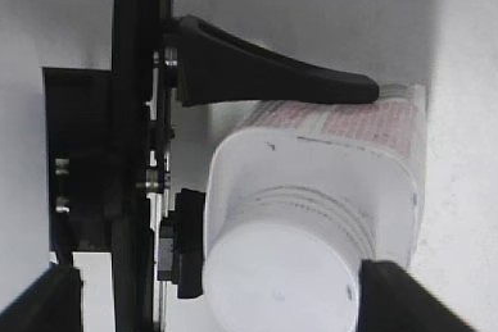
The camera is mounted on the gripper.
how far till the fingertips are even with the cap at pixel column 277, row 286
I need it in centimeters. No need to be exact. Looks like 2 centimeters.
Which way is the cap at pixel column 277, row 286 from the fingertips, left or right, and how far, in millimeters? About 14 millimeters to the right, I think.
